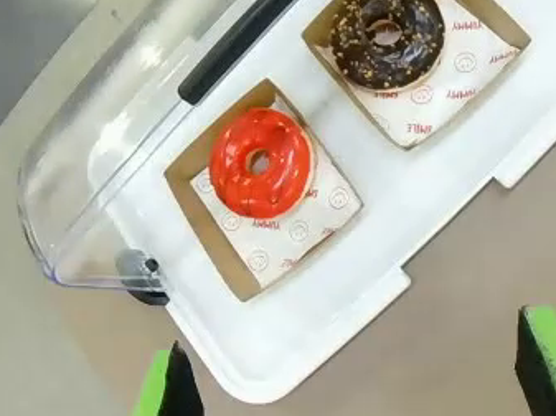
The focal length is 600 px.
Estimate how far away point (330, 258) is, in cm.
47.8
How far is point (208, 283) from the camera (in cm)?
51.5
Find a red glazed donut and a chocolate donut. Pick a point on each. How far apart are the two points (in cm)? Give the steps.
Red glazed donut: at (263, 152), depth ≈ 49.6 cm
Chocolate donut: at (388, 32), depth ≈ 47.0 cm
Difference in the image plane ≈ 14.0 cm
Depth difference = 49.6 − 47.0 = 2.6 cm
Straight-line distance = √(difference in the image plane² + depth difference²) = √(14.0² + 2.6²) = 14.2 cm
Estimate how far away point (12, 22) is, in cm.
203.9
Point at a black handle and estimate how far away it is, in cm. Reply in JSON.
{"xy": [274, 2], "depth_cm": 31.6}
